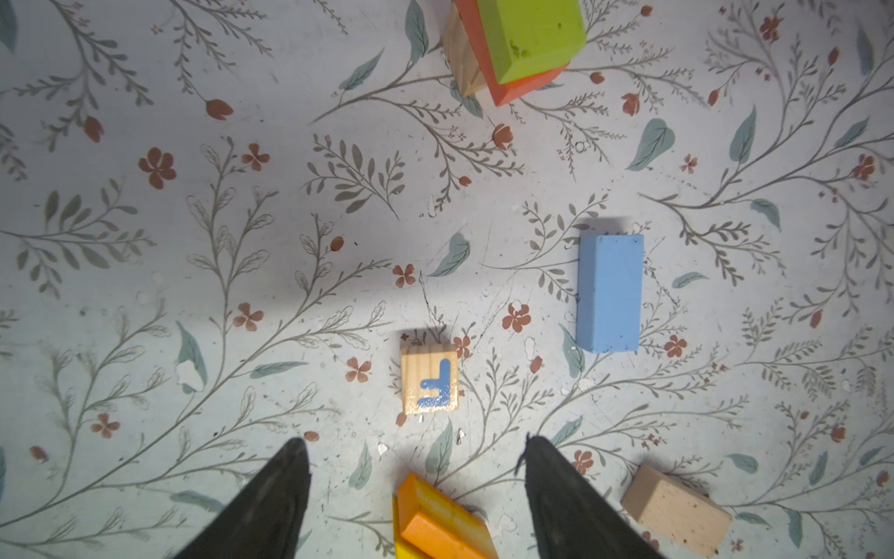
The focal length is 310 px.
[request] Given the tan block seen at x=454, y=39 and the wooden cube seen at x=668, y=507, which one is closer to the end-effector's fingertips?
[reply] the tan block
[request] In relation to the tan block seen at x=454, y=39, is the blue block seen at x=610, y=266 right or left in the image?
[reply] right
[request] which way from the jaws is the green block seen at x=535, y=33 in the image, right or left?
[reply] right
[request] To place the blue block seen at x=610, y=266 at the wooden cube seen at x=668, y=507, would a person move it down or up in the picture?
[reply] down
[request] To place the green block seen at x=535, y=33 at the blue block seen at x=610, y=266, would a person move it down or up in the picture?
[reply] down
